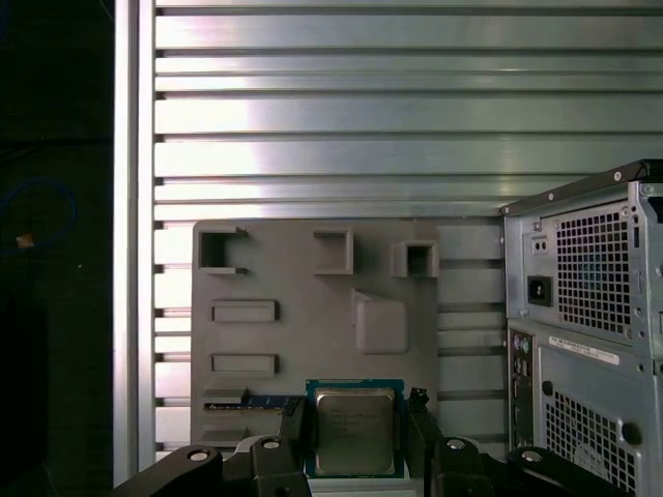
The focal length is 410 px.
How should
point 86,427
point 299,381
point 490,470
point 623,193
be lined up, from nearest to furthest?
point 490,470 < point 623,193 < point 299,381 < point 86,427

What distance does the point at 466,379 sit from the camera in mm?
373

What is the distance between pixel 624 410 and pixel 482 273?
0.169m

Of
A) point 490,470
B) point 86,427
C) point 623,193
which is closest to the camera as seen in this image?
point 490,470

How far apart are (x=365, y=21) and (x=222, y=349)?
1.081 ft

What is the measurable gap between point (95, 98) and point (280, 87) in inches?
43.86

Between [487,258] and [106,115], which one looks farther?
[106,115]

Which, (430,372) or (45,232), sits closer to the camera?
(430,372)

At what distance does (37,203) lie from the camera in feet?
4.007

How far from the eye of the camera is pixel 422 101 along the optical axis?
1.249 ft

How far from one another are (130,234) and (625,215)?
38.0 centimetres

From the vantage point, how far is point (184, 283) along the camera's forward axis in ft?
1.222

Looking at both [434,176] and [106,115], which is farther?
[106,115]

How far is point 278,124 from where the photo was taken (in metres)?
0.379

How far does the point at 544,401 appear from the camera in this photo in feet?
1.000

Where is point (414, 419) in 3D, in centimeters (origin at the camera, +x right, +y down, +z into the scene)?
(2.6, 5.1, 12.7)

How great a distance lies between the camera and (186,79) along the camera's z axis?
37.9cm

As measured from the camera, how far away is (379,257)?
36.9cm

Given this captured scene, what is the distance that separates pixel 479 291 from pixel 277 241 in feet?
0.622

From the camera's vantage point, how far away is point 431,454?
0.106m

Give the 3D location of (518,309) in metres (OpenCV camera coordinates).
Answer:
(0.167, 0.049, 0.362)

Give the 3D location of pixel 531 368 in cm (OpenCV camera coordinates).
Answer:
(15.8, 8.9, 31.9)

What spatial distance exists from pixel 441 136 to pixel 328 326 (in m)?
0.204
